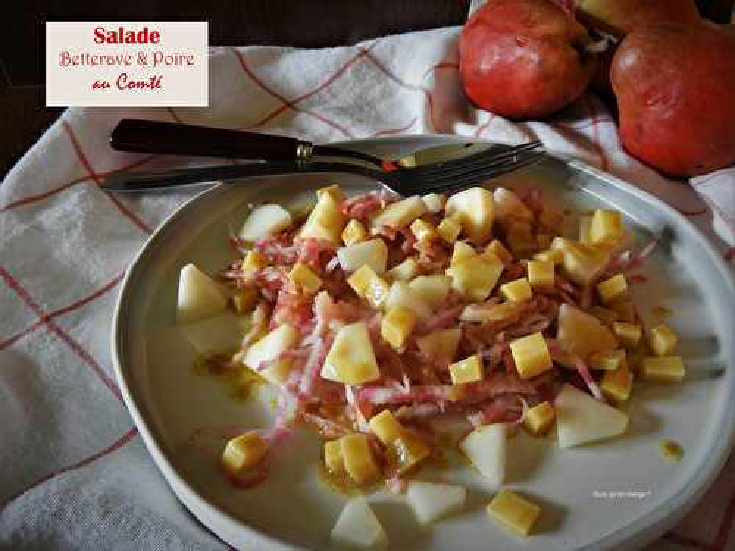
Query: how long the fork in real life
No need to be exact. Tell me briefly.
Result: 20 centimeters end to end.
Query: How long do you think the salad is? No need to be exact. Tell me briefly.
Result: I'd guess 19 centimeters.
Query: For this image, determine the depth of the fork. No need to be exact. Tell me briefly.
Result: 51 centimeters from the camera.
